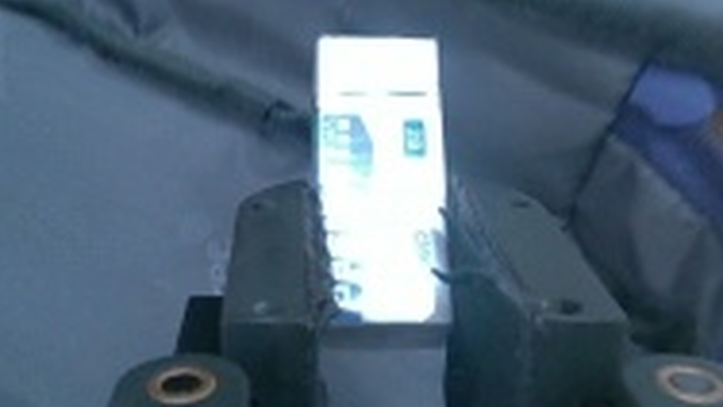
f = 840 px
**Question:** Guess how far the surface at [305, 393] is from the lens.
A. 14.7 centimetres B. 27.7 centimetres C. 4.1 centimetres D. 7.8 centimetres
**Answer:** D. 7.8 centimetres

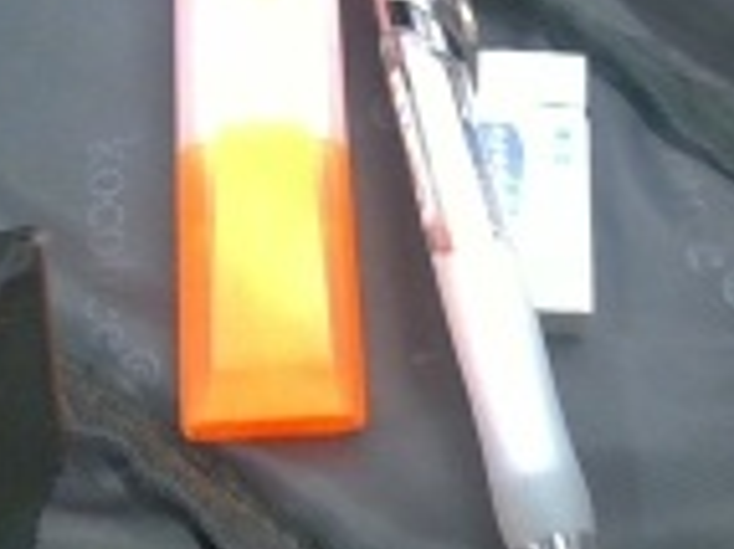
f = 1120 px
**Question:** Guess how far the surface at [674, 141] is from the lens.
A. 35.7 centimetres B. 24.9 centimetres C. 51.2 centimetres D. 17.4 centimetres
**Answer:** D. 17.4 centimetres

